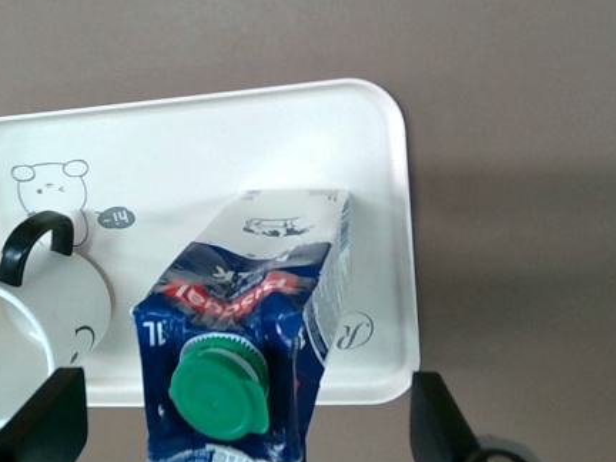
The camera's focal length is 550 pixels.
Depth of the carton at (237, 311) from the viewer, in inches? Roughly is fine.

8

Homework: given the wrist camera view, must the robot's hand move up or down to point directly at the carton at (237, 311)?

up

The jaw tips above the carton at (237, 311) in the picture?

no

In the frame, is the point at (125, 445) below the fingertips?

yes

